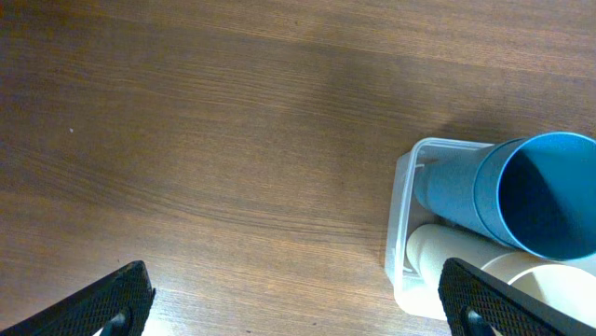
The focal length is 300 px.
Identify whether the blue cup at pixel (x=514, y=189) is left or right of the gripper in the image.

I'd say right.

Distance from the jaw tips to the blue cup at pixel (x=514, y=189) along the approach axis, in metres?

About 0.19 m.

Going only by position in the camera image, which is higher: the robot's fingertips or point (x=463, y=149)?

Point (x=463, y=149) is higher in the camera image.

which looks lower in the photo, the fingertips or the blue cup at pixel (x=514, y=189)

The fingertips are lower in the photo.

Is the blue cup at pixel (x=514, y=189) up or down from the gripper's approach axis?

Shift down.

